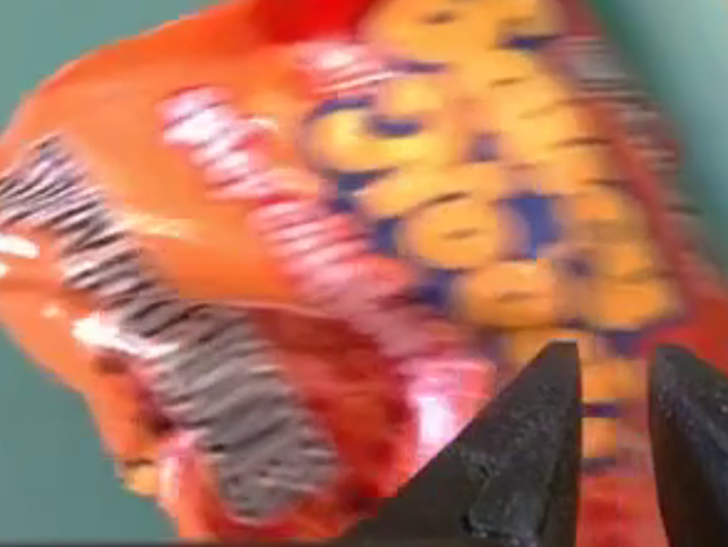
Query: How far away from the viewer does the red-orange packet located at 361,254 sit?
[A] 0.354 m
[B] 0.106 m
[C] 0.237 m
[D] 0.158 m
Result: B
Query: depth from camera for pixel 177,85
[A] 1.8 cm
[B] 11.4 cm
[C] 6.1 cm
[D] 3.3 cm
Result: B
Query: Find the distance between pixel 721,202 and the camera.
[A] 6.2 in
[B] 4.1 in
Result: A
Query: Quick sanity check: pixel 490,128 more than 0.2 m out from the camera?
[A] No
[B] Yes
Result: A
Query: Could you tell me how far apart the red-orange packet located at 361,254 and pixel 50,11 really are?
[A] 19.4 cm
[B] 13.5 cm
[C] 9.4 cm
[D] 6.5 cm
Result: C
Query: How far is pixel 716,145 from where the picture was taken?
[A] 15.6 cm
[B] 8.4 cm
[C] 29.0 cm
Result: A
